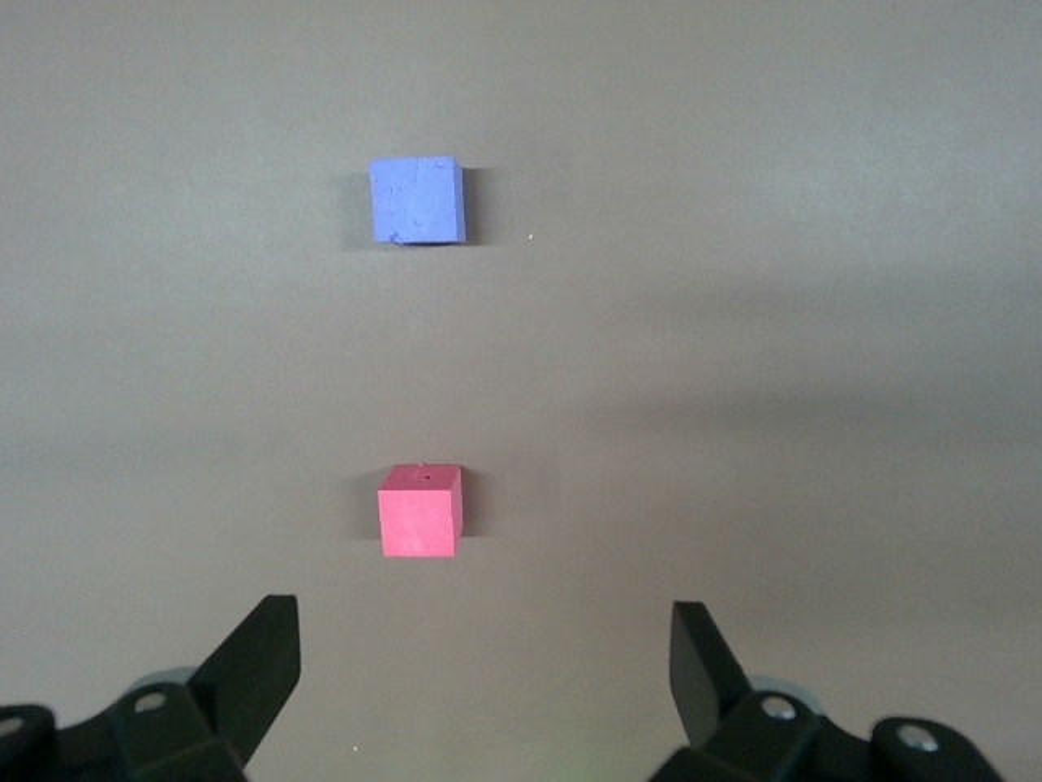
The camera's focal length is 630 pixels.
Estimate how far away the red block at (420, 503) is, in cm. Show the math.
Actual size ≈ 7.8 cm
Endpoints: (420, 465), (420, 556)
Apparent size = 556 - 465 = 91 px
Depth = focal length * actual size / apparent size = 630 * 7.8 / 91 = 54.0 cm
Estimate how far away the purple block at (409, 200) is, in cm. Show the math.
Actual size ≈ 6.6 cm
Endpoints: (372, 202), (463, 199)
Apparent size = sqrt((463 - 372)^2 + (202 - 199)^2) = 91 px
Depth = focal length * actual size / apparent size = 630 * 6.6 / 91 = 45.7 cm
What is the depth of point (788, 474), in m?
0.559
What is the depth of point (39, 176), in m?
0.510
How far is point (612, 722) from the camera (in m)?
0.621
